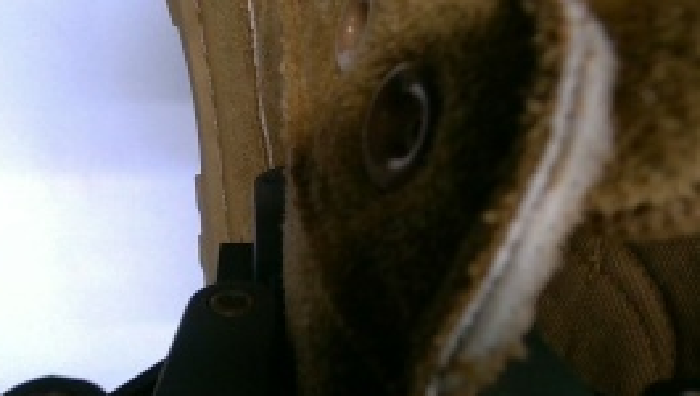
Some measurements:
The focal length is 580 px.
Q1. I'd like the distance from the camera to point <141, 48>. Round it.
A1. 14 inches

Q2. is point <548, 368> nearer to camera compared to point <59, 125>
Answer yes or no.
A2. Yes

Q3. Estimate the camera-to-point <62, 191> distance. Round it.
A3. 13 inches

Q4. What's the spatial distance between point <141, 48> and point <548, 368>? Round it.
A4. 13 inches

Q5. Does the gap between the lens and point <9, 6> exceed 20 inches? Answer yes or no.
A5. No

